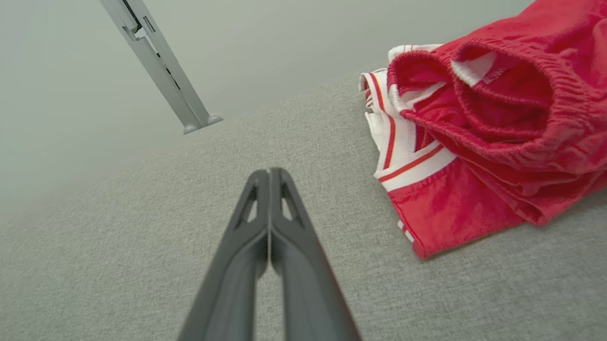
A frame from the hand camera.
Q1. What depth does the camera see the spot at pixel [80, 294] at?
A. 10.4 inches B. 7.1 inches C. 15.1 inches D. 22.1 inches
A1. A

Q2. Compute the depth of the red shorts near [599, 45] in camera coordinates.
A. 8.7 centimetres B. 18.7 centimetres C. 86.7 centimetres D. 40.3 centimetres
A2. B

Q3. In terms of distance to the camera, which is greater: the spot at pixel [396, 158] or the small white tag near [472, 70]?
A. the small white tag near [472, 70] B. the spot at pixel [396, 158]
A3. B

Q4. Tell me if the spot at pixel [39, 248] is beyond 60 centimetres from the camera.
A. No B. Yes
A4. A

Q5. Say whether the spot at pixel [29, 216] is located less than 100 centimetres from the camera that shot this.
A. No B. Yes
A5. B

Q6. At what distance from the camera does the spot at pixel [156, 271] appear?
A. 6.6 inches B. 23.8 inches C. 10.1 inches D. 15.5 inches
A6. C

